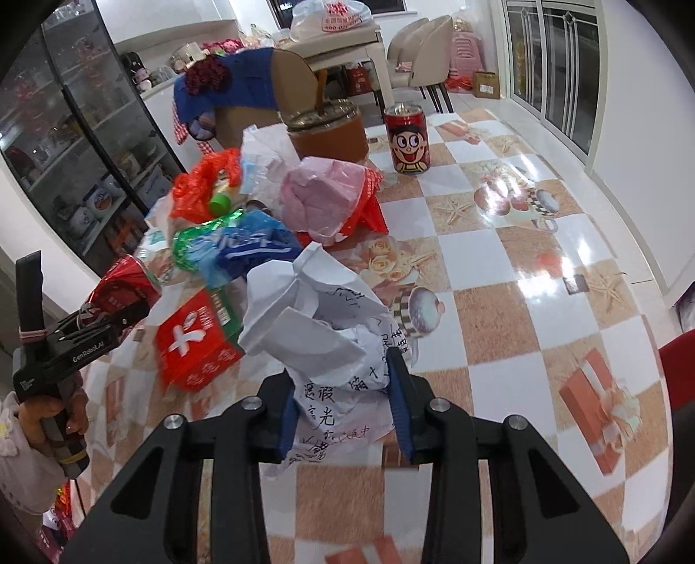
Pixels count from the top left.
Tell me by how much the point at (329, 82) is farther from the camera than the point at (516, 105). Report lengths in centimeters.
65.5 centimeters
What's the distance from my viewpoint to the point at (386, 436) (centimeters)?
16.0 centimeters
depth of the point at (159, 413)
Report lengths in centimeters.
20.9 centimeters
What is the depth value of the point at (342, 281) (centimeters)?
11.4 centimeters
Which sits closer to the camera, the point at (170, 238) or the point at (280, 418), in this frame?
the point at (280, 418)
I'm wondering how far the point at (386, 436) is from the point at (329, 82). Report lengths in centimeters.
304.4 centimeters
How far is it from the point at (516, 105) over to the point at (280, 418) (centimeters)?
267.1 centimeters
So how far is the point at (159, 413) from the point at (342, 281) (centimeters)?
25.5 centimeters
